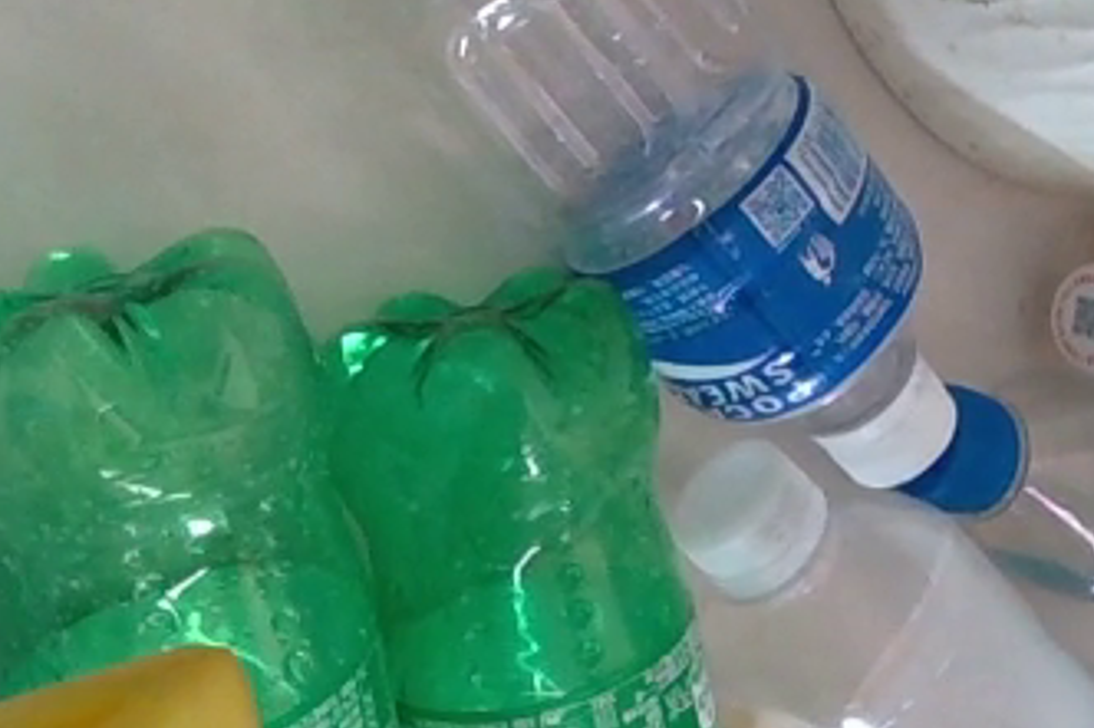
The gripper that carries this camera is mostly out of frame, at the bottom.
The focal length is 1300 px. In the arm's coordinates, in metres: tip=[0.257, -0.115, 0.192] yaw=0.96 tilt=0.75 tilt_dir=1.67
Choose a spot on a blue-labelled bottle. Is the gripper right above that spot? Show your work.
Blue-labelled bottle: pixel (706, 176)
Where the gripper would land: (220, 481)
Error right in the image ~ 0.089 m
Error up in the image ~ 0.048 m
Image right, in the arm's axes = (cos(yaw), sin(yaw)) = (cos(0.96), sin(0.96)) = (0.574, 0.819)
Image up, in the arm's axes = (-sin(yaw), cos(yaw)) = (-0.819, 0.574)
Move = error right * image right + error up * image up = 0.089 * (0.574, 0.819) + 0.048 * (-0.819, 0.574) = (0.012, 0.100) m
New position = tip + move = (0.257, -0.115) + (0.012, 0.100) = (0.269, -0.015) m
Distance to move = sqrt(0.012**2 + 0.100**2) = 0.101 m
Lined up (within 0.02 m)? 0.101 >= 0.02, so no
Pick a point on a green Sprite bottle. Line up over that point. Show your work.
Green Sprite bottle: pixel (113, 429)
Where the gripper would land: (220, 481)
Error right in the image ~ -0.015 m
Error up in the image ~ 0.009 m
Image right, in the arm's axes = (cos(yaw), sin(yaw)) = (cos(0.96), sin(0.96)) = (0.574, 0.819)
Image up, in the arm's axes = (-sin(yaw), cos(yaw)) = (-0.819, 0.574)
Move = error right * image right + error up * image up = -0.015 * (0.574, 0.819) + 0.009 * (-0.819, 0.574) = (-0.016, -0.007) m
New position = tip + move = (0.257, -0.115) + (-0.016, -0.007) = (0.241, -0.122) m
Distance to move = sqrt((-0.016)**2 + (-0.007)**2) = 0.017 m
Lined up before moving (within 0.02 m)? 0.017 < 0.02, so yes
